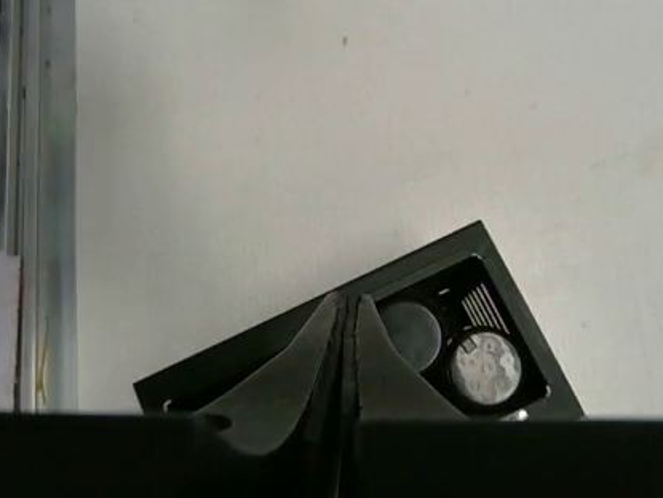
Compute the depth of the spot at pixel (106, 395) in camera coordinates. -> 433 millimeters
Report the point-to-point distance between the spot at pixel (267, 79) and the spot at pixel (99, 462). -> 469 millimeters
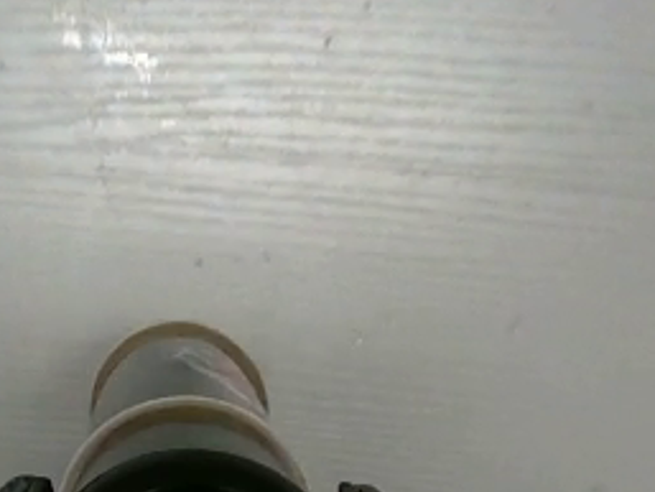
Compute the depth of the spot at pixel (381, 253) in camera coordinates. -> 283 millimeters
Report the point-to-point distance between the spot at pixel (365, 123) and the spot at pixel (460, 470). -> 101 millimeters
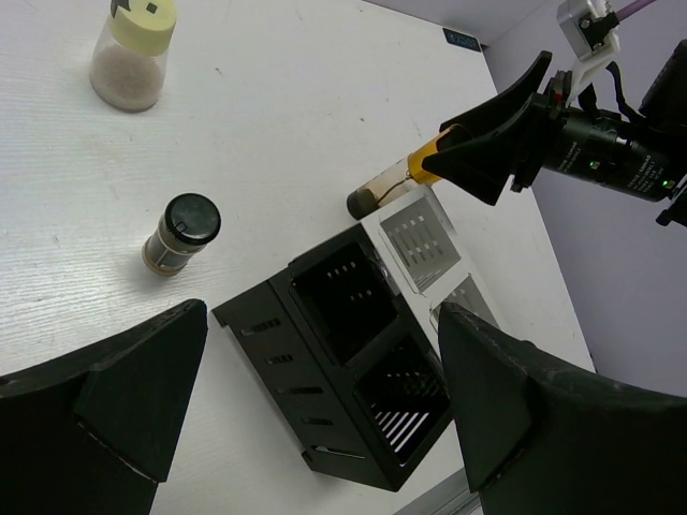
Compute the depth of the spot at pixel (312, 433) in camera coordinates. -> 371 millimeters
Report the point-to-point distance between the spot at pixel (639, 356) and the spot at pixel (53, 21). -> 980 millimeters
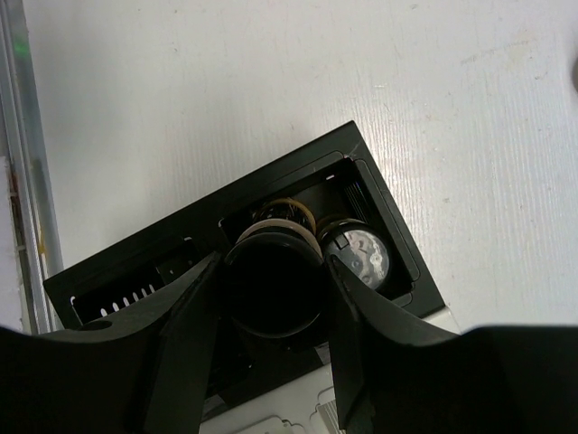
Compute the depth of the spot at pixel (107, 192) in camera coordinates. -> 320 millimeters
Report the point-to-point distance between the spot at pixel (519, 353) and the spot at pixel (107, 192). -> 345 millimeters
